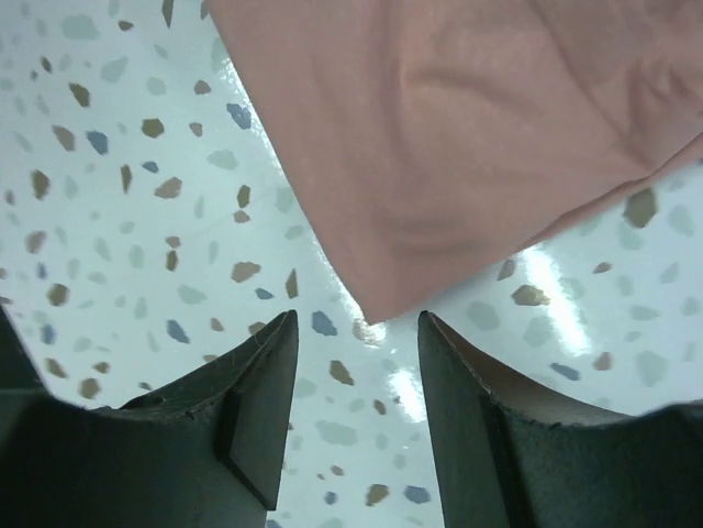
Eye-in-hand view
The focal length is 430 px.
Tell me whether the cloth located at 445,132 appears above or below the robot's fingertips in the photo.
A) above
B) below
A
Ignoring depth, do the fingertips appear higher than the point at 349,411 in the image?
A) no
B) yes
B
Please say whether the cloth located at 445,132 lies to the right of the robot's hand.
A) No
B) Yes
B
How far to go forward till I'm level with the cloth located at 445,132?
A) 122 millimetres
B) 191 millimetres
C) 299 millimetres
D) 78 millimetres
A
